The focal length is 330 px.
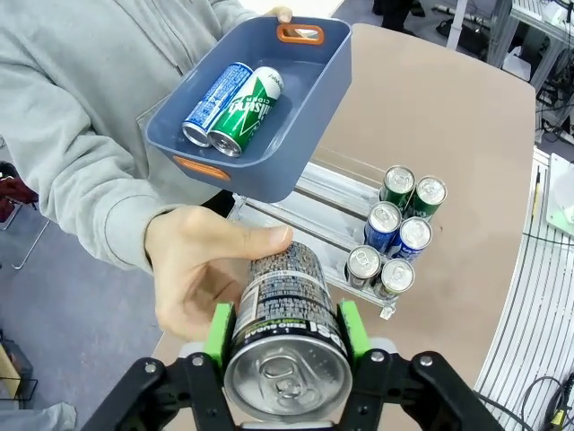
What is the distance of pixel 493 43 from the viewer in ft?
5.323

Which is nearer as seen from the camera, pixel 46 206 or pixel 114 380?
pixel 46 206

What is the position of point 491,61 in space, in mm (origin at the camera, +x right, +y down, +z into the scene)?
(1209, -935, 1503)

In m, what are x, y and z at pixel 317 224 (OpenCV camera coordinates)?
(0.056, 0.014, 0.637)

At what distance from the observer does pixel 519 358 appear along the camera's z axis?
1.925ft

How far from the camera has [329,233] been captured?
0.627m

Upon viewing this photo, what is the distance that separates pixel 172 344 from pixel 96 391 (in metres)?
1.337

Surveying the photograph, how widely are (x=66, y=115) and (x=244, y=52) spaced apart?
0.955 feet

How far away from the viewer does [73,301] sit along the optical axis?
63.03 inches

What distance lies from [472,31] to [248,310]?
2.803 m

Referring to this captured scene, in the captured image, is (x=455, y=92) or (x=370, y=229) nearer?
(x=370, y=229)

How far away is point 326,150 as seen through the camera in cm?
70.2

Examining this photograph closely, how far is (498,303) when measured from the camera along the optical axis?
52.9 cm

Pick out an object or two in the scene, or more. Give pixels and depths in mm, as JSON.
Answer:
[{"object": "green can", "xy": [247, 112], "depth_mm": 396}, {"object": "black beverage can", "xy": [288, 314], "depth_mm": 117}, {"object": "blue-and-white can", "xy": [215, 103], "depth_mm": 405}]

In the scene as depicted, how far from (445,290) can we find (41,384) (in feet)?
7.350

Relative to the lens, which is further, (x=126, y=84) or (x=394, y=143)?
(x=394, y=143)

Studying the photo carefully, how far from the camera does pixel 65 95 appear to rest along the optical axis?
34.3 cm

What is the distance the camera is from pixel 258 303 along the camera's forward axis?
0.130 meters
